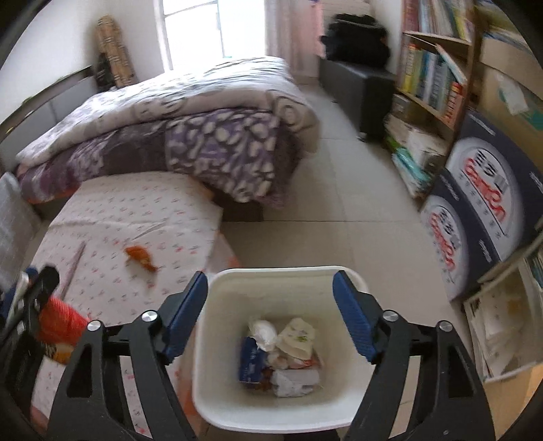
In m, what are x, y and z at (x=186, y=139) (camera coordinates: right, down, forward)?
(-0.204, -0.198, 0.447)

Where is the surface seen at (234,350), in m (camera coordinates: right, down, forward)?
(-0.071, 0.244, 0.341)

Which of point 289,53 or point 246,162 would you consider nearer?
point 246,162

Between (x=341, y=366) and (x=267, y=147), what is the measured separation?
47.2 cm

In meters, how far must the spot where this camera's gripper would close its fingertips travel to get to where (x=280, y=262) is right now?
0.464

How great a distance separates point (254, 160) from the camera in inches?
17.49

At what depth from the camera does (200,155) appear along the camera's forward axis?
0.456 meters

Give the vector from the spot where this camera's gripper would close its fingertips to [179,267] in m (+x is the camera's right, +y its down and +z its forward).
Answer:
(-0.140, 0.032, 0.161)

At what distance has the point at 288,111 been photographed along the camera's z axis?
473mm

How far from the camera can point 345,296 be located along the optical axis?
0.093 metres

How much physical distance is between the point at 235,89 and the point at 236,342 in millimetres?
573

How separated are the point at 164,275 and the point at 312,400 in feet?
1.198

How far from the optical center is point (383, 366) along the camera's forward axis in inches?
1.86

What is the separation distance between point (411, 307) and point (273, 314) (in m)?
0.396

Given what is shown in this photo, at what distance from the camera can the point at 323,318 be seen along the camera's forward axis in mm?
390

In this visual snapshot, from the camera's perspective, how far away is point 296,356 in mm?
370

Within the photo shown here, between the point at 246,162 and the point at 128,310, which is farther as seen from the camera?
the point at 246,162

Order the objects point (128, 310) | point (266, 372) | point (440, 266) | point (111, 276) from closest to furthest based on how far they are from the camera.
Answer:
point (128, 310) → point (111, 276) → point (266, 372) → point (440, 266)

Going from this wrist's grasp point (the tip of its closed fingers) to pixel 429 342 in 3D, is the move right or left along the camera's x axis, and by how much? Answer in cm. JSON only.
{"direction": "right", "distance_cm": 6.3}

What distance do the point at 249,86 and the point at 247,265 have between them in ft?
1.593

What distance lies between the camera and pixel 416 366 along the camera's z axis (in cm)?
34.7

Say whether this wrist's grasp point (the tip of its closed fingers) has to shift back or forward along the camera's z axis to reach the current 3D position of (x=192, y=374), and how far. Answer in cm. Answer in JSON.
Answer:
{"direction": "forward", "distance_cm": 6.2}

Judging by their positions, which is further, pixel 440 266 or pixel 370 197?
pixel 370 197

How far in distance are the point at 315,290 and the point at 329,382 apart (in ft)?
0.768

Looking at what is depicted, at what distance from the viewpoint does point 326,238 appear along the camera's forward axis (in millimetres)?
631

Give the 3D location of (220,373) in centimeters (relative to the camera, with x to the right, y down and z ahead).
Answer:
(-7.8, 23.0, 25.1)

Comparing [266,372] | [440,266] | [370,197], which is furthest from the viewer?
[370,197]
